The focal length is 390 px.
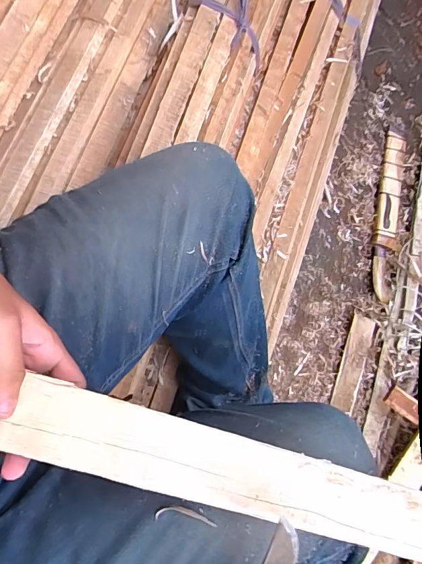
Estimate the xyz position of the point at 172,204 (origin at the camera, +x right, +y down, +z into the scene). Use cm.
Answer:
(-3.7, -7.5, 37.7)

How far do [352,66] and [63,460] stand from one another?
3.161ft

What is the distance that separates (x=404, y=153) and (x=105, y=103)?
2.730ft

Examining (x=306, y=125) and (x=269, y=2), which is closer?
(x=269, y=2)

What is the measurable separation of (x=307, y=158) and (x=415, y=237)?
41.9cm

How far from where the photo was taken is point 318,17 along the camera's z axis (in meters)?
0.72

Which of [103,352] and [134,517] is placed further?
[103,352]

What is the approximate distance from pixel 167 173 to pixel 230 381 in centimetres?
32.7

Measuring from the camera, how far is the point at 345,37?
0.80 metres

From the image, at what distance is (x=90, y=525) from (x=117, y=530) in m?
0.02

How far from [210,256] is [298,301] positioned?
0.56m

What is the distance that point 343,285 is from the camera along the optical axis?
97.8 centimetres

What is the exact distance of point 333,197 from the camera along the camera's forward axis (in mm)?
978

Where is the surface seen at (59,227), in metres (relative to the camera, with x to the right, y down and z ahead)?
(-0.145, -0.052, 0.372)

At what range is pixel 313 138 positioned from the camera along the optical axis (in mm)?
772

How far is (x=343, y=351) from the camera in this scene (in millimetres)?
948

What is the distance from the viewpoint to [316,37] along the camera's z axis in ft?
2.38

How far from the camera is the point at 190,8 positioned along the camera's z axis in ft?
1.91

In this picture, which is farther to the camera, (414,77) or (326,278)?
(414,77)

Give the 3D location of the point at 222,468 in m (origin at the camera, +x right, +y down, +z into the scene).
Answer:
(0.008, 0.126, 0.263)

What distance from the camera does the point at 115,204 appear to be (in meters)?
0.38

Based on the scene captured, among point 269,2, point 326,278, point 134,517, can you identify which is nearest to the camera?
point 134,517

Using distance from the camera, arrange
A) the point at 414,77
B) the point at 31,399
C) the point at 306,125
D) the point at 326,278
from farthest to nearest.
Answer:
the point at 414,77, the point at 326,278, the point at 306,125, the point at 31,399
